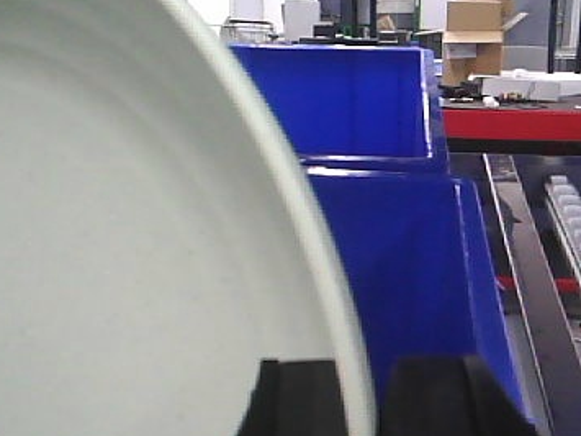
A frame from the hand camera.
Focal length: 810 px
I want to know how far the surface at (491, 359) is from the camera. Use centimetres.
The depth at the surface at (491, 359) is 37.4 cm.
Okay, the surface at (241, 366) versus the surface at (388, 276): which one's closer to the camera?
In the depth comparison of the surface at (241, 366) and the surface at (388, 276), the closer one is the surface at (241, 366).
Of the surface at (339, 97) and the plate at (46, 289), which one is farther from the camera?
As for the plate at (46, 289) and the surface at (339, 97), the farther away is the surface at (339, 97).
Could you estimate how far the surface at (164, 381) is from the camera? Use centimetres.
The camera is separated from the surface at (164, 381) by 16.4 cm.
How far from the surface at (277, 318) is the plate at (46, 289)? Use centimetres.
Taking depth into account, the plate at (46, 289) and the surface at (277, 318) are 5.6 cm apart.
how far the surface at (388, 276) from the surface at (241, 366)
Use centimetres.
The actual distance between the surface at (388, 276) and the surface at (241, 366) is close to 49.7 cm.
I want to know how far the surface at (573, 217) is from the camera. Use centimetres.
Measured from the camera, the surface at (573, 217) is 97.6 cm away.
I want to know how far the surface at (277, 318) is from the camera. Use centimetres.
The range from the camera to the surface at (277, 318) is 14.9 cm.
